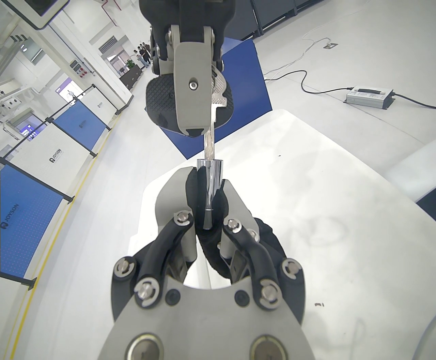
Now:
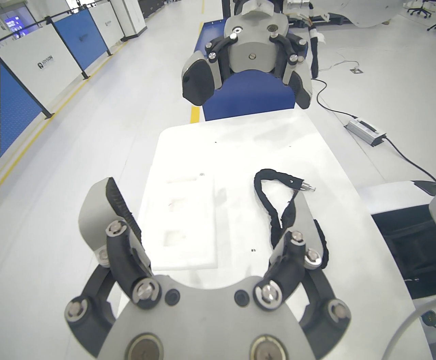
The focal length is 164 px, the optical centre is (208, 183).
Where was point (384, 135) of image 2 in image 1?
[392, 92]
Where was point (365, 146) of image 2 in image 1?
[377, 112]
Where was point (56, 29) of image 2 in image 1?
[57, 126]
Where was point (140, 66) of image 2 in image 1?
[135, 129]
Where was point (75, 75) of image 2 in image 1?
[84, 157]
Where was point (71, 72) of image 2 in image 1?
[80, 156]
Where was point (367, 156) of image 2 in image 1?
[385, 122]
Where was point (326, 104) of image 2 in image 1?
[314, 89]
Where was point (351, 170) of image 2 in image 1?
[374, 144]
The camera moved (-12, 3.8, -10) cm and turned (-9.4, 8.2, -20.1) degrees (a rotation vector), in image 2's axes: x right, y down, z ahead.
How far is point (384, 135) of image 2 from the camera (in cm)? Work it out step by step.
Match in image 1: (392, 92)
Lens distortion: too large to triangulate
Depth by eye ≈ 115.7 cm
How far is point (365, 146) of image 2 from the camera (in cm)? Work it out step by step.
Match in image 1: (377, 112)
Lens distortion: too large to triangulate
Depth by eye ≈ 121.8 cm
